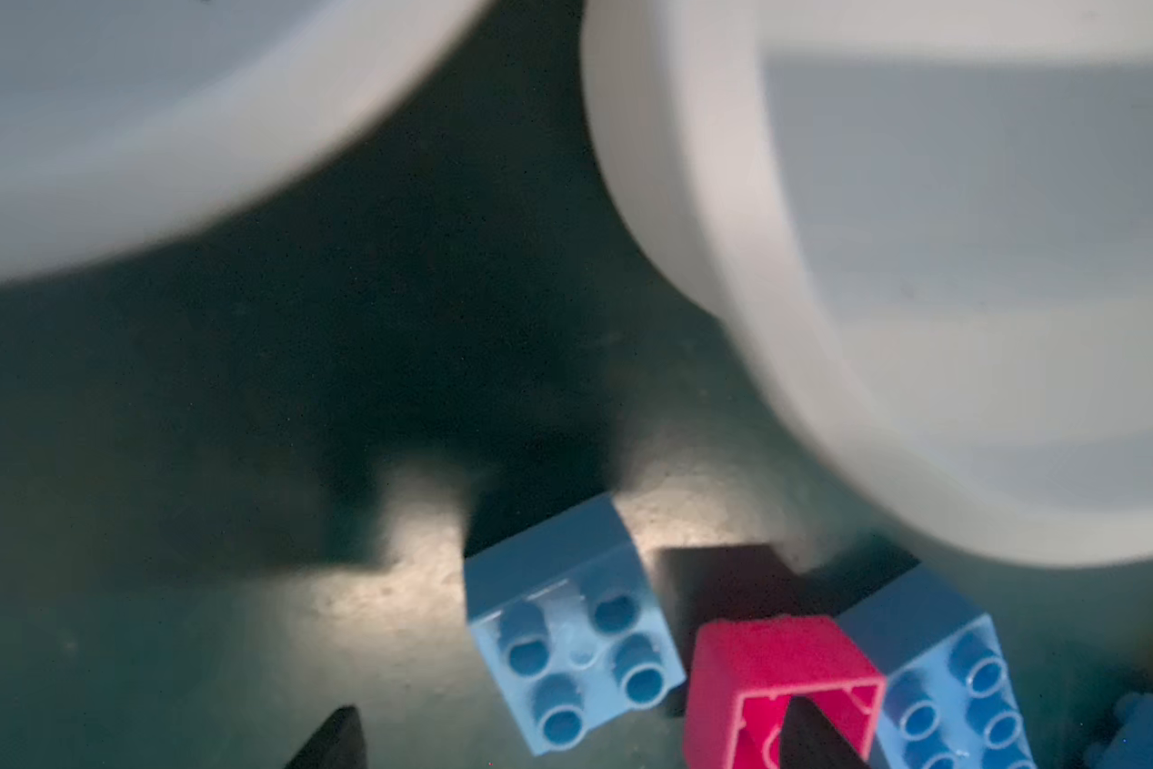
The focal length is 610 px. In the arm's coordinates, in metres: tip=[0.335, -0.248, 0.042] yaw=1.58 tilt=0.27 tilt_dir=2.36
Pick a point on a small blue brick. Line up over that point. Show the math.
Small blue brick: at (953, 757)
Where the gripper would land: (548, 669)
Offset right in the picture: about 0.087 m
Offset up in the picture: about -0.034 m
Picture right, in the arm's axes = (cos(yaw), sin(yaw)) = (cos(1.58), sin(1.58)) = (-0.009, 1.000)
Picture up, in the arm's axes = (-sin(yaw), cos(yaw)) = (-1.000, -0.009)
Move = offset right * picture right + offset up * picture up = 0.087 * (-0.009, 1.000) + (-0.034) * (-1.000, -0.009) = (0.033, 0.087) m
Goal = tip + move = (0.335, -0.248) + (0.033, 0.087) = (0.368, -0.161) m
Distance to move = sqrt(0.033^2 + 0.087^2) = 0.093 m
Lined up before the move (within 0.02 m)? 0.093 >= 0.02, so no
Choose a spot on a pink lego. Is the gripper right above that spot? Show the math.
Pink lego: at (765, 662)
Where the gripper would land: (548, 669)
Offset right in the picture: about 0.045 m
Offset up in the picture: about -0.010 m
Picture right, in the arm's axes = (cos(yaw), sin(yaw)) = (cos(1.58), sin(1.58)) = (-0.009, 1.000)
Picture up, in the arm's axes = (-sin(yaw), cos(yaw)) = (-1.000, -0.009)
Move = offset right * picture right + offset up * picture up = 0.045 * (-0.009, 1.000) + (-0.010) * (-1.000, -0.009) = (0.010, 0.045) m
Goal = tip + move = (0.335, -0.248) + (0.010, 0.045) = (0.345, -0.203) m
Distance to move = sqrt(0.010^2 + 0.045^2) = 0.046 m
Lined up (within 0.02 m)? 0.046 >= 0.02, so no
